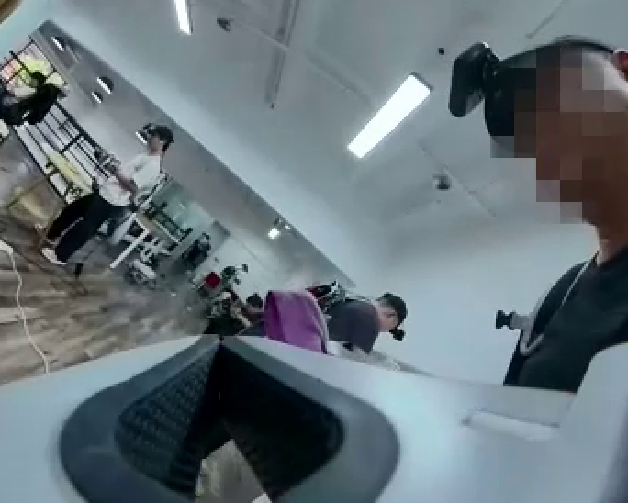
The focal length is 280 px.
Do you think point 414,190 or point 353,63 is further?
point 414,190

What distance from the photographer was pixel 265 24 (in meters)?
2.566

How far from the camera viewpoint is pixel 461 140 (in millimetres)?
2449

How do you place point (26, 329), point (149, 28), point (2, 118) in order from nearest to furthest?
point (26, 329), point (2, 118), point (149, 28)

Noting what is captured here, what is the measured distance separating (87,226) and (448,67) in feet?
10.408

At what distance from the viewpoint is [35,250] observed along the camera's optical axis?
144.5cm

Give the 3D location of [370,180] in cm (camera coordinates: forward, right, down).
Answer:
(375.8, 76.4, -90.9)

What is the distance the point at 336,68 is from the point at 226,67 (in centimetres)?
185.9

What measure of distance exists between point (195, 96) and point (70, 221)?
2.773 m

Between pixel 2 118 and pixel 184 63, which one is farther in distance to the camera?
pixel 184 63

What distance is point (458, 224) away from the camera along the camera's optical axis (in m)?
3.284

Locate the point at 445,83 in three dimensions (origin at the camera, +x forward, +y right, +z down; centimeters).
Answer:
(211.0, 117.1, -130.0)

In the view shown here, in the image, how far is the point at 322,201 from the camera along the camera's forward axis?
394.5 centimetres

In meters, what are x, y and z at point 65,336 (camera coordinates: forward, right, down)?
(1.233, -1.425, 0.602)

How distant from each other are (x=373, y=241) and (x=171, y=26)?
444.9cm

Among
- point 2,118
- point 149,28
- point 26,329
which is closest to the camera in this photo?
point 26,329

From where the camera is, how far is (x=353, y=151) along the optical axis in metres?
2.766

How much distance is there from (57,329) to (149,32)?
4.635 meters

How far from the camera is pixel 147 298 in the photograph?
3.224 meters

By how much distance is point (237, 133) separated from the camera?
3628 mm

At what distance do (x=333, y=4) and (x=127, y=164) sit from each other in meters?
2.291

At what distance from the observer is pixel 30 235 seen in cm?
148.2

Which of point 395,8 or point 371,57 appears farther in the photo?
point 371,57
